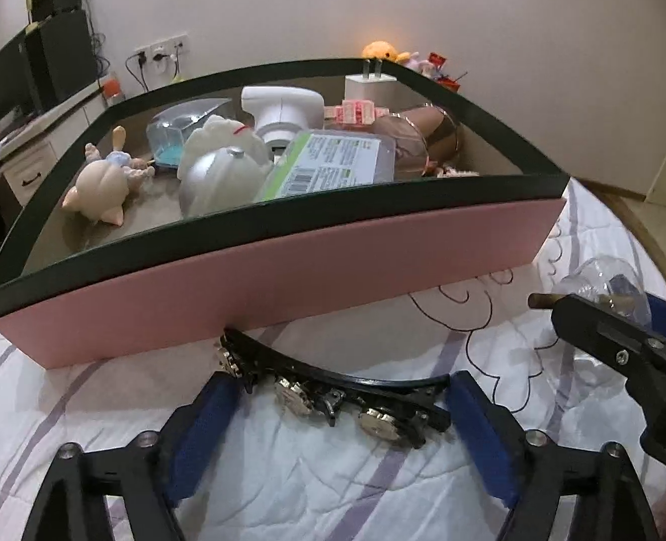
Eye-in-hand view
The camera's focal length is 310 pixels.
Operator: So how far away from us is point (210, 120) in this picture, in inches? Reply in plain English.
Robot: 5.7 in, roughly.
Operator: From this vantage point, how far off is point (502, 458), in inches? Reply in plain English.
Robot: About 2.4 in from the camera.
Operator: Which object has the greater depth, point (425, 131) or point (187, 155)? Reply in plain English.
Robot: Point (425, 131) is deeper.
